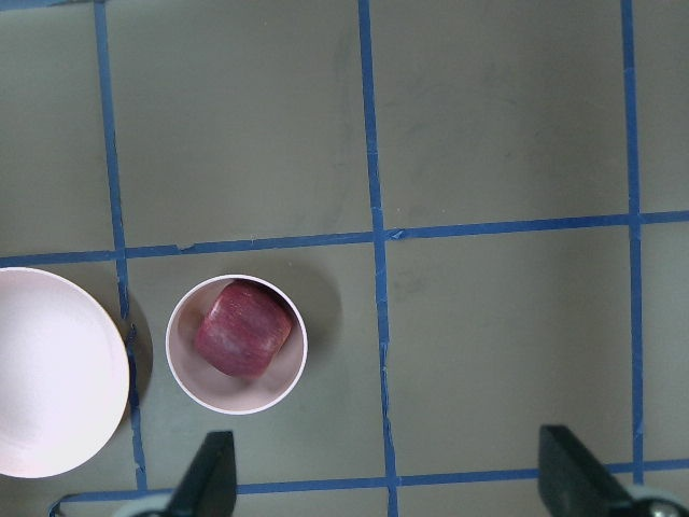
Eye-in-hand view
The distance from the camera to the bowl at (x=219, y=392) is 44 centimeters.
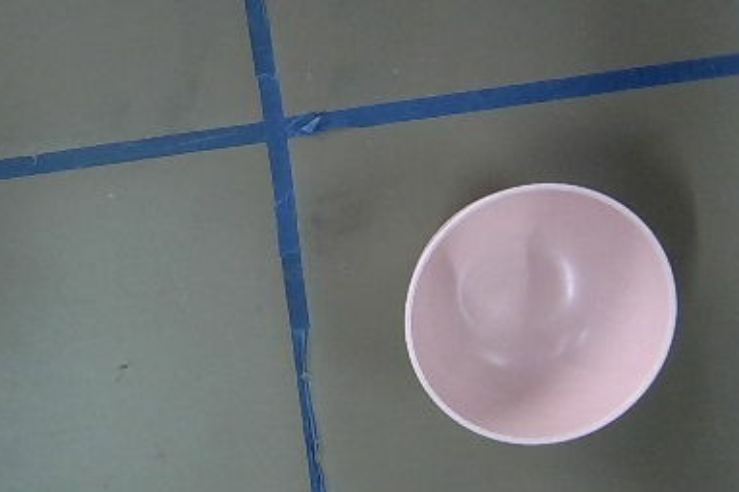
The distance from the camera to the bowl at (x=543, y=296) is 44 centimeters.
